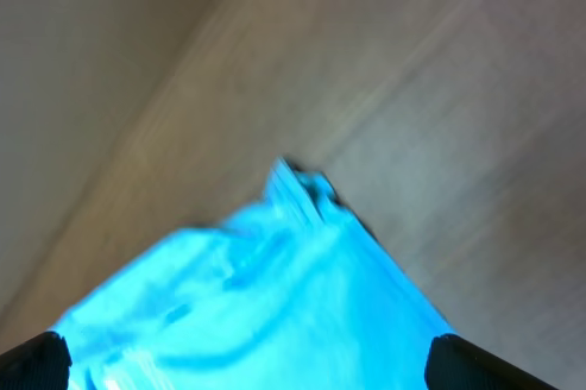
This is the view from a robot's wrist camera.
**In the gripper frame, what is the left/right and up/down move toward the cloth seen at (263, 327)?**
right: 1.2 centimetres, down: 15.5 centimetres

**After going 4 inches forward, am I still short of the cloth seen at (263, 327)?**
yes

